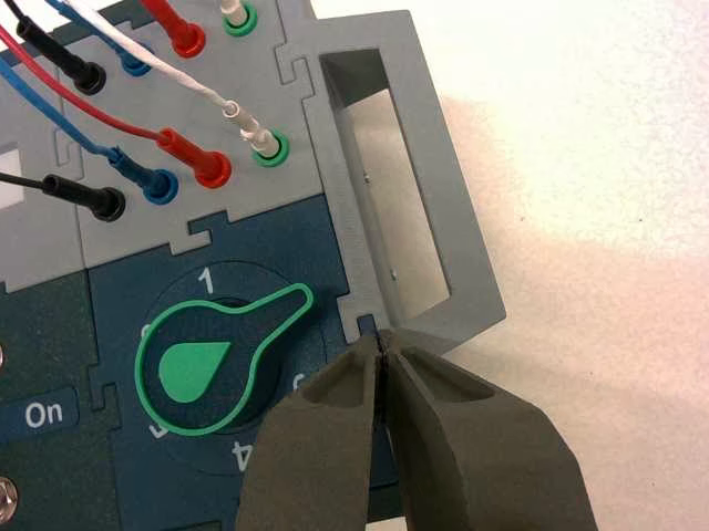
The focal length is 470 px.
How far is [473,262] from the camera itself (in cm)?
15.1

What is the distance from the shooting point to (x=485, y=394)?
0.081 m

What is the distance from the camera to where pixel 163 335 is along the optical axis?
147mm

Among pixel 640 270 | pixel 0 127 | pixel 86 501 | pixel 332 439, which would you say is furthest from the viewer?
pixel 640 270

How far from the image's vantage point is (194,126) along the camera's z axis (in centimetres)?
17.8

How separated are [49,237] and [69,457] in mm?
84

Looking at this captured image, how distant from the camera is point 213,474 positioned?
0.156 meters

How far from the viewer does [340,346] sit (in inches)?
6.11

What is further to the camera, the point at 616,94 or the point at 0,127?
the point at 616,94

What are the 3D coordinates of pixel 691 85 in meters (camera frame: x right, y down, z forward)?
(0.164, -0.088, 0.229)

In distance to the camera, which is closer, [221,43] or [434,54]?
[221,43]

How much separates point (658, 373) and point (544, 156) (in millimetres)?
115

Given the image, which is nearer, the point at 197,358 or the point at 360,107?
the point at 197,358

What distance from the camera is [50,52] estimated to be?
6.67 inches

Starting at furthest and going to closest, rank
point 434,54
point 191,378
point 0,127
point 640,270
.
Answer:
point 434,54 > point 640,270 > point 0,127 > point 191,378

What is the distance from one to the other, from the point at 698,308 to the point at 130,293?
0.243 m

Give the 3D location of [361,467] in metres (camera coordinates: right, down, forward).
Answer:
(0.001, 0.026, 0.061)

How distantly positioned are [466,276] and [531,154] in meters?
0.119

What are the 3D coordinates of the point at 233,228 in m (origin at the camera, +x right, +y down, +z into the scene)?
(-0.044, -0.013, 0.169)

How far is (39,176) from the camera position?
189mm

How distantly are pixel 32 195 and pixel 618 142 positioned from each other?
0.266 metres

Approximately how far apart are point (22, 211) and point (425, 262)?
0.586ft

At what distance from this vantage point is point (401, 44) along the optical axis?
6.58 inches
